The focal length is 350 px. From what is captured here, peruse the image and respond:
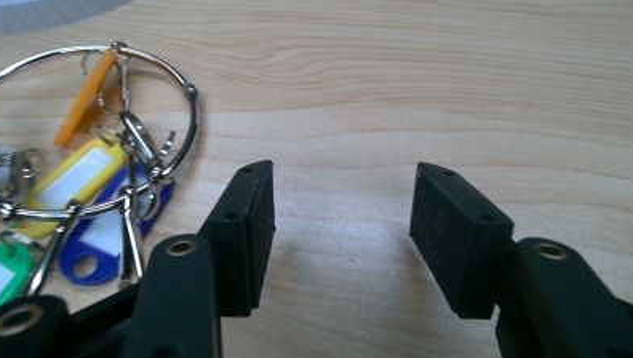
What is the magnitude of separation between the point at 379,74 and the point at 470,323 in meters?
0.105

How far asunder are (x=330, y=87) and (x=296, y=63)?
0.87 inches

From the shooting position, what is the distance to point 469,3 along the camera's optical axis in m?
0.175

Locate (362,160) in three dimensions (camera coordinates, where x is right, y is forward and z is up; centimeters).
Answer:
(1.7, 13.2, 0.7)

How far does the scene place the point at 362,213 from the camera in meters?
0.121

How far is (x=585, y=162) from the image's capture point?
0.414 ft

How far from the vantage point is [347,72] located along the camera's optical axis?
0.155m

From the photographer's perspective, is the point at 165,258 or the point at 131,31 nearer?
the point at 165,258

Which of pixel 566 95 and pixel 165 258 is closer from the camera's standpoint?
pixel 165 258

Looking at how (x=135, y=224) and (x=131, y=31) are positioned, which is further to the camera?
(x=131, y=31)

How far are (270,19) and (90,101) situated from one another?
0.094 meters

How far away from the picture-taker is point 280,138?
0.139m

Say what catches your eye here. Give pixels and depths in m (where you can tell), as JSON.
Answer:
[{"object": "yellow tag", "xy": [75, 178], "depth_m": 0.131}, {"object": "large metal ring", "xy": [98, 115]}, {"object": "blue tag", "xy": [98, 243], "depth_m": 0.116}, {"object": "orange tag", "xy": [85, 98], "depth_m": 0.141}]

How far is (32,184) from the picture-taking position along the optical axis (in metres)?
0.130

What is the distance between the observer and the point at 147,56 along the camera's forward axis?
159 millimetres

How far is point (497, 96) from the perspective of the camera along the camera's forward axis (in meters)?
0.144

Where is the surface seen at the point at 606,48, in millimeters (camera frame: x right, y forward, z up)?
(130, 154, 58)

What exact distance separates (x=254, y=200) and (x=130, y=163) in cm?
7.1
